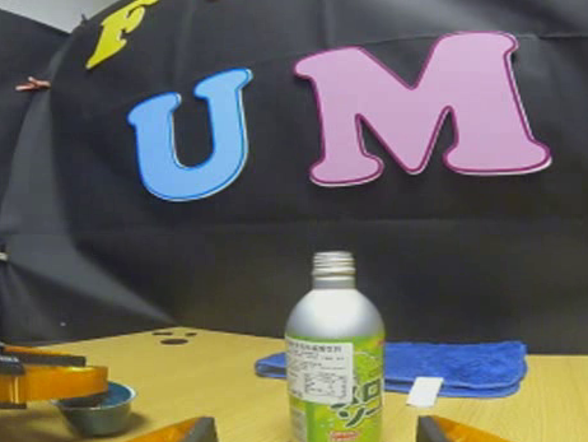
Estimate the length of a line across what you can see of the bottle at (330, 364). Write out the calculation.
Physical span ≈ 6.4 cm
Endpoints: (285, 364), (383, 364)
Span in pixels = 383 − 285 = 98 px
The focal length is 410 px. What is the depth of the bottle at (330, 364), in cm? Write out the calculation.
Distance = focal length × physical span / span in pixels = 410 × 6.4 / 98 = 26.8 cm
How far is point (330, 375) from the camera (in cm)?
24.8
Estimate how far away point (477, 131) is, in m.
0.530
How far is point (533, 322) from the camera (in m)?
0.551
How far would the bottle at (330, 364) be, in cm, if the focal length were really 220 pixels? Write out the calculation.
Distance = focal length × physical span / span in pixels = 220 × 6.4 / 98 = 14.4 cm
